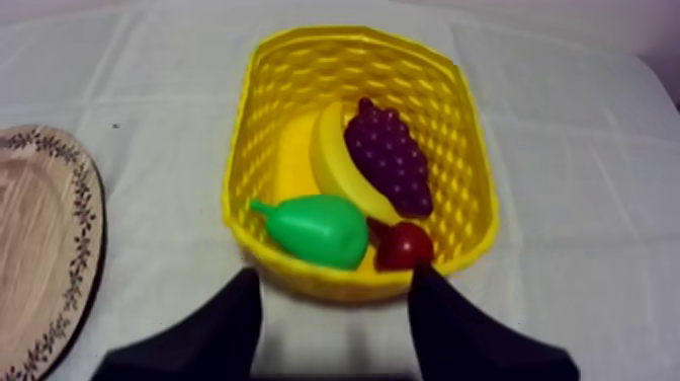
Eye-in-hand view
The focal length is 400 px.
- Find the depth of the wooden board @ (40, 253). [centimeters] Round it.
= 28
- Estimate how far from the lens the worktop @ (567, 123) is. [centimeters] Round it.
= 46
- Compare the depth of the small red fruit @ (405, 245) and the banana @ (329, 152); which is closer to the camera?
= small red fruit
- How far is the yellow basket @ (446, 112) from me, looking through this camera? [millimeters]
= 342
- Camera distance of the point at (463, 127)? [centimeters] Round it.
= 31
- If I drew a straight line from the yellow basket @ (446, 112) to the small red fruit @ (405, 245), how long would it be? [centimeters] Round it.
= 14
